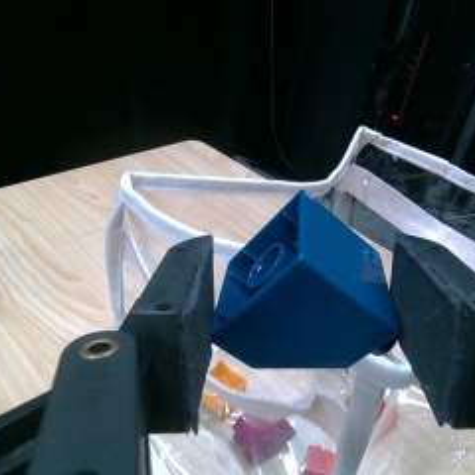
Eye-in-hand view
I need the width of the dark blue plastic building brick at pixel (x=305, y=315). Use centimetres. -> About 4.0 centimetres across.
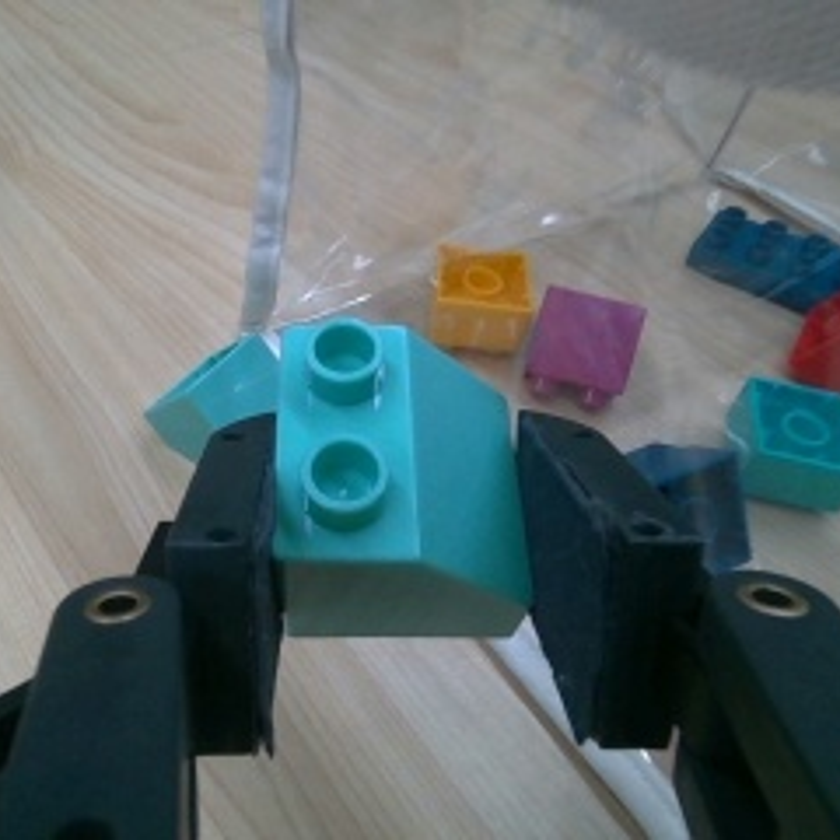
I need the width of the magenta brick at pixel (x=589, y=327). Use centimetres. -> About 3.1 centimetres across.
